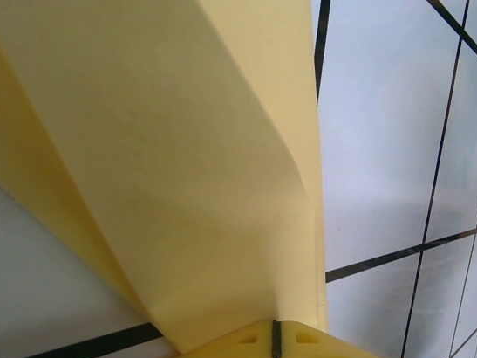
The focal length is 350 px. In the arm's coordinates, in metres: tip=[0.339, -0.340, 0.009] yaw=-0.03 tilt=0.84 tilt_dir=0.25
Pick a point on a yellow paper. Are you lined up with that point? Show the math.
Yellow paper: pixel (213, 148)
Where the gripper would land, going straight down: (269, 333)
Error right in the picture ≈ -0.018 m
Error up in the picture ≈ 0.050 m
Picture right, in the arm's axes = (cos(yaw), sin(yaw)) = (cos(-0.03), sin(-0.03)) = (1.000, -0.030)
Picture up, in the arm's axes = (-sin(yaw), cos(yaw)) = (0.030, 1.000)
Move = error right * picture right + error up * picture up = -0.018 * (1.000, -0.030) + 0.050 * (0.030, 1.000) = (-0.016, 0.051) m
Target = tip + move = (0.339, -0.340) + (-0.016, 0.051) = (0.323, -0.289) m
Distance to move = sqrt((-0.016)^2 + 0.051^2) = 0.053 m
Lined up (within 0.02 m)? 0.053 >= 0.02, so no
